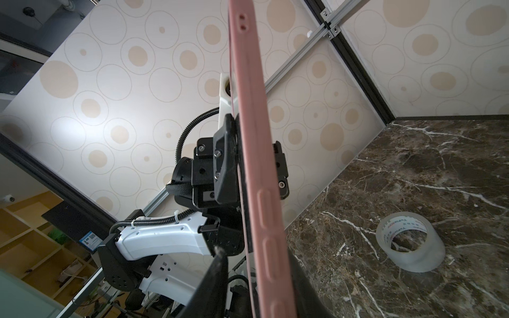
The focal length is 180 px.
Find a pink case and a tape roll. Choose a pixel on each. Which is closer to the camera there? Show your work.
Pink case: at (276, 298), depth ≈ 5.4 cm
Tape roll: at (423, 260), depth ≈ 31.9 cm
Comparison: 5.4 < 31.9
Closer: pink case
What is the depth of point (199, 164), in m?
0.197
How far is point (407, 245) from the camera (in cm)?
37.5
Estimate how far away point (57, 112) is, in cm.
57.1
